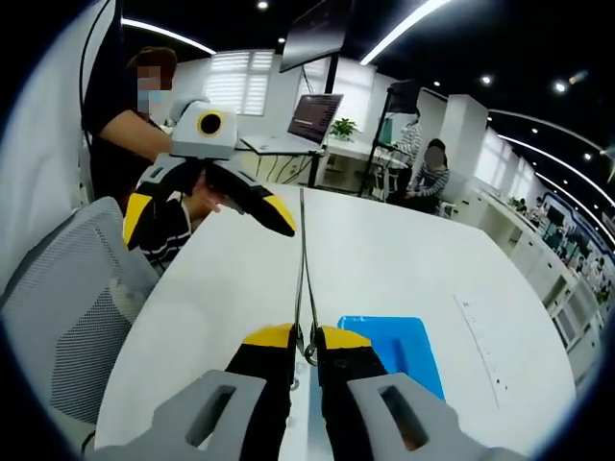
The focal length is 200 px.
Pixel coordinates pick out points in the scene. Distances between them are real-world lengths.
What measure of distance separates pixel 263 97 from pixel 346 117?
5.692 feet

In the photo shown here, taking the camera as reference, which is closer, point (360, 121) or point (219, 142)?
point (219, 142)

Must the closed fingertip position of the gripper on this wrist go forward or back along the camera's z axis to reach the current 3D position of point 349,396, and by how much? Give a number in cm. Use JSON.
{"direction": "back", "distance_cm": 7.7}

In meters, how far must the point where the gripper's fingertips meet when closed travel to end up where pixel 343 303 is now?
0.187

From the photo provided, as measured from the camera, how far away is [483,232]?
29.39 inches

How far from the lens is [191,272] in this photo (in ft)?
0.942

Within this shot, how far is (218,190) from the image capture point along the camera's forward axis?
22.4 cm

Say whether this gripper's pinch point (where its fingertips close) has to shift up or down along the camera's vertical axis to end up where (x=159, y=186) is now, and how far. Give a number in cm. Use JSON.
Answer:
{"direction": "up", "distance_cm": 10.3}

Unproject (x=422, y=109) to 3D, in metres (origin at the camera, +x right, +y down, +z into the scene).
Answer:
(2.387, -2.631, 3.181)

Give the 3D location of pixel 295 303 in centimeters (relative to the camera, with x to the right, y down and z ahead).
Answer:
(-1.9, 9.9, 27.5)

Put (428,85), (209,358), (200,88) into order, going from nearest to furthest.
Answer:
1. (209,358)
2. (428,85)
3. (200,88)

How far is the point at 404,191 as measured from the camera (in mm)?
1899

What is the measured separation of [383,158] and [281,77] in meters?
3.001

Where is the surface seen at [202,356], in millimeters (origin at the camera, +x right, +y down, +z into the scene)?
(-125, 145, 182)

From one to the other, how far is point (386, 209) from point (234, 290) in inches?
22.31

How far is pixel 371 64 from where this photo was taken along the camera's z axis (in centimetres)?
290.3

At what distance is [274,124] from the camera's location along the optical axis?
3660 millimetres

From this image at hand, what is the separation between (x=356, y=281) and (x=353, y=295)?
0.034 m

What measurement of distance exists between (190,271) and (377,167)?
2077mm

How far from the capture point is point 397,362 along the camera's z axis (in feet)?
0.706

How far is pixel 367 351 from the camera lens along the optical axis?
77 mm

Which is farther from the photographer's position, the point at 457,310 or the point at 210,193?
the point at 457,310

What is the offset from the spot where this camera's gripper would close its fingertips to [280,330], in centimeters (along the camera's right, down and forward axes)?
(-1.9, -1.2, -3.1)

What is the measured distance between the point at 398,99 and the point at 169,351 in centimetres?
199.7

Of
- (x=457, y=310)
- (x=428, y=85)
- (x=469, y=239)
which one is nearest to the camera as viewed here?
(x=457, y=310)

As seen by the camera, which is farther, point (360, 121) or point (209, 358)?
point (360, 121)

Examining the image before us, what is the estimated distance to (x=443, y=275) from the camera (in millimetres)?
402
